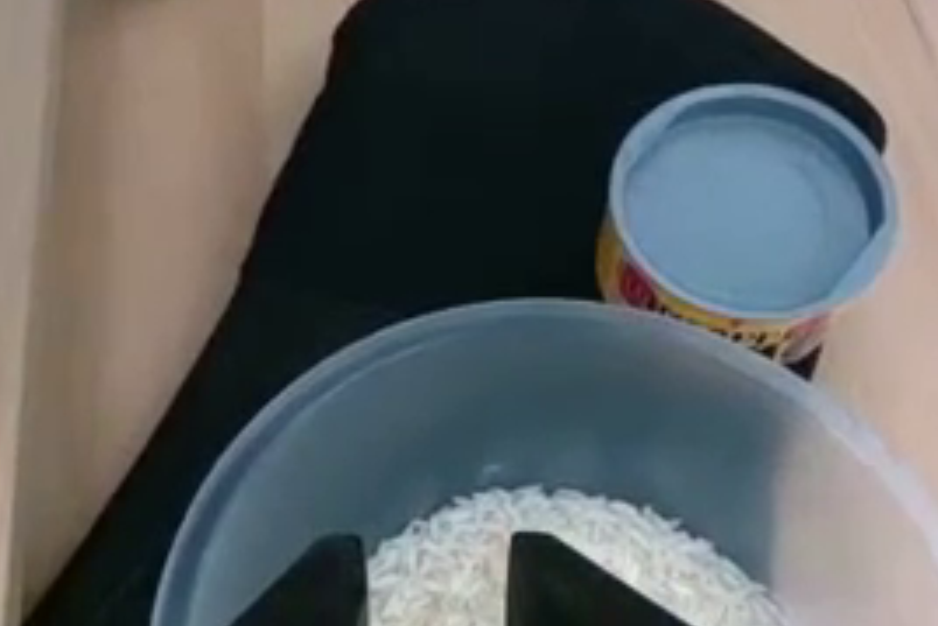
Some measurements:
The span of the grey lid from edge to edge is 2.6 inches.
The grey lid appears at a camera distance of 10.5 inches.
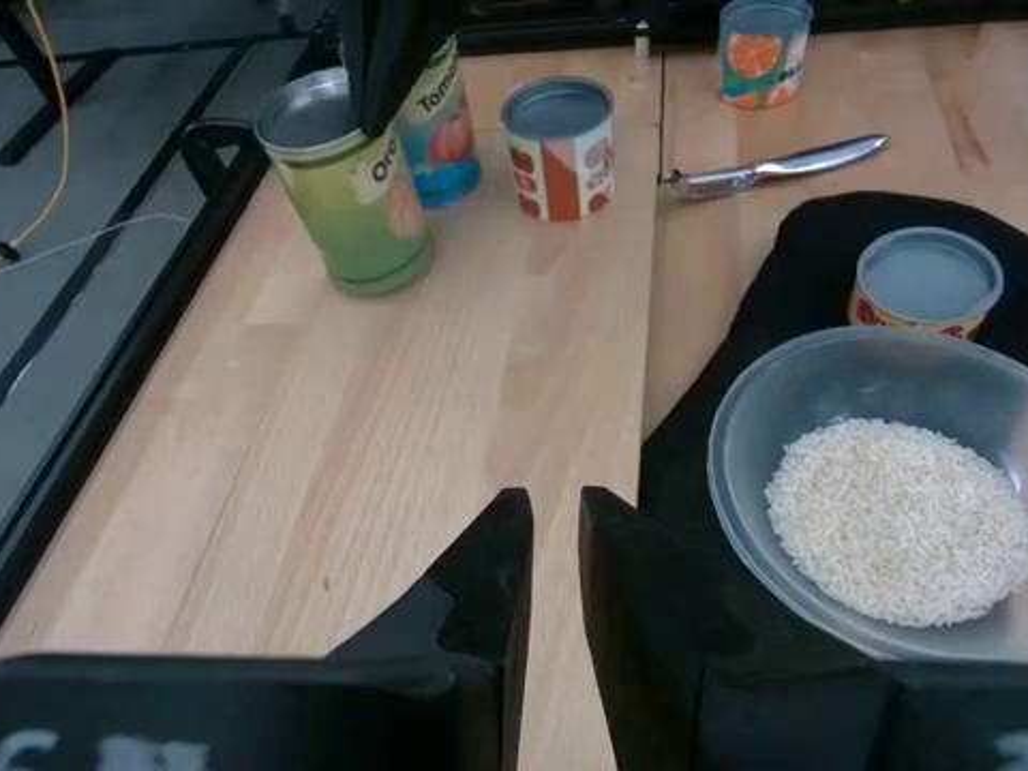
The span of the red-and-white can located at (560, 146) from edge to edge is 2.3 inches.
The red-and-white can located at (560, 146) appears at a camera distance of 15.1 inches.
